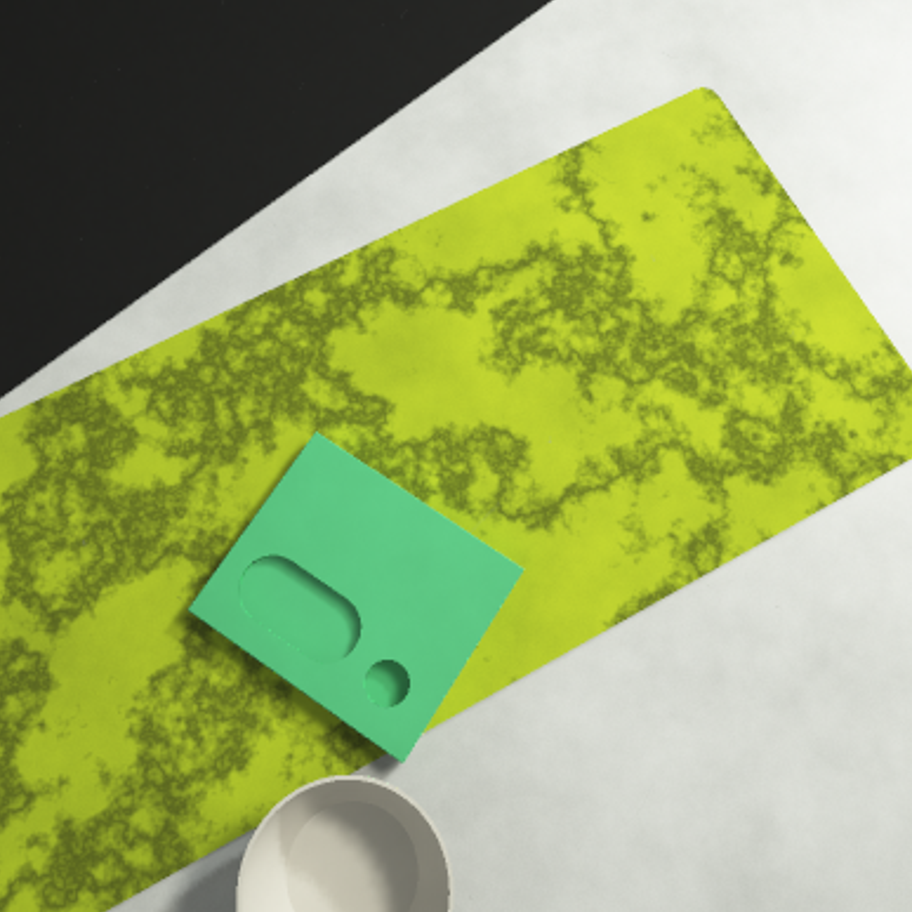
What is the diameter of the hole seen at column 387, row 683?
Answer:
roughly 0.02 m
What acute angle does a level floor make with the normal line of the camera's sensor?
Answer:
roughly 78°
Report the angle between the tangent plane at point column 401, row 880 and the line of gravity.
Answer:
roughly 90°
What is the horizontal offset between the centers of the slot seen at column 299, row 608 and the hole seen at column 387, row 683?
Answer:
roughly 0.05 m
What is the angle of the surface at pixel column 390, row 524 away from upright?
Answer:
roughly 90°
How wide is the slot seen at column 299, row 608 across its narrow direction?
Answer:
roughly 0.03 m
